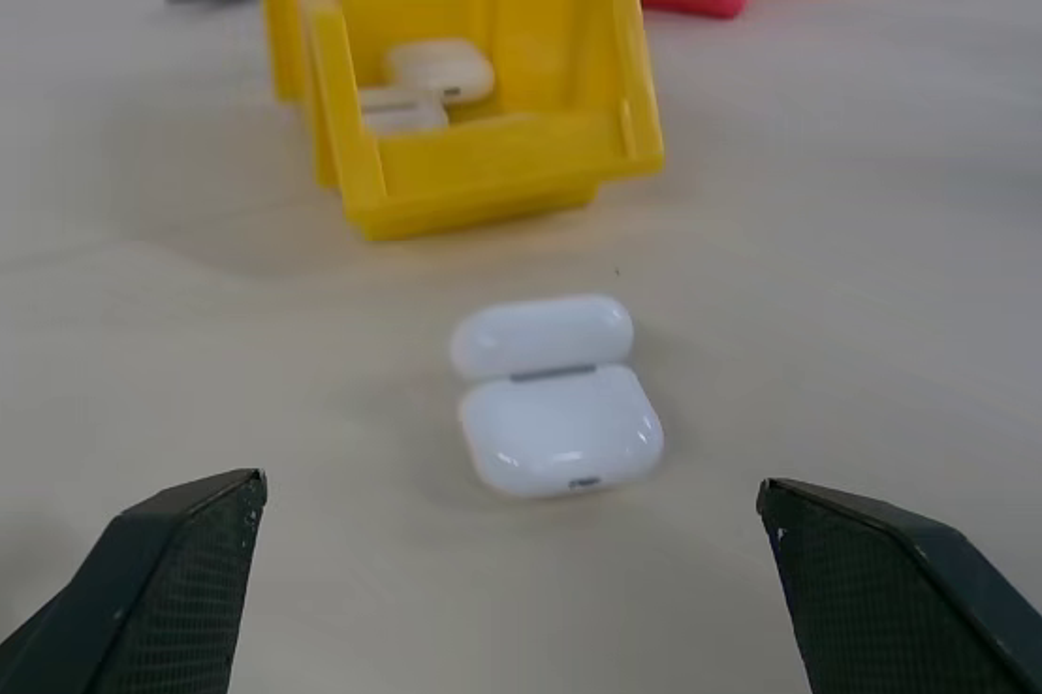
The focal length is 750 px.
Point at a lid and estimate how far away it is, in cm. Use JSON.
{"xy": [582, 330], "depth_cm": 20.1}
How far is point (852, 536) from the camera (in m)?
0.081
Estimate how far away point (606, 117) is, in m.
0.242
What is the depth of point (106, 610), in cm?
6.3
